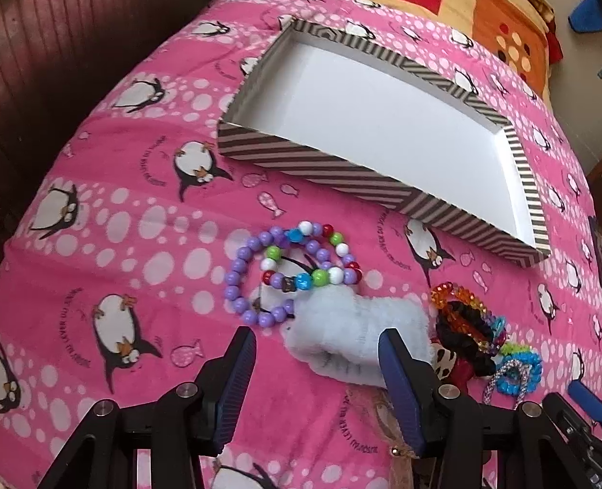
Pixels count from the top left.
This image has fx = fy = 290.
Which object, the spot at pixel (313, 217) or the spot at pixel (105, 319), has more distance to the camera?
the spot at pixel (313, 217)
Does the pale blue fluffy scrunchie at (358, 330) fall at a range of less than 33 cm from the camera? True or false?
true
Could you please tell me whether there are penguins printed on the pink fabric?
Yes, there are.
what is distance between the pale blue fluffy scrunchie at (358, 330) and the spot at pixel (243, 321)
roughly 7.0 cm
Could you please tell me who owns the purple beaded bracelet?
Sorry, I can't tell from the photo.
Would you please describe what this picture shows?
A black two-fingered gripper is over a pink penguin-print cloth holding an open striped box with a white inside, beaded bracelets, a fluffy pale item and a small pile of colorful bands and other accessories.
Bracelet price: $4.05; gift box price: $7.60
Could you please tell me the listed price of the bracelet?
The bracelet is listed at $4.05.
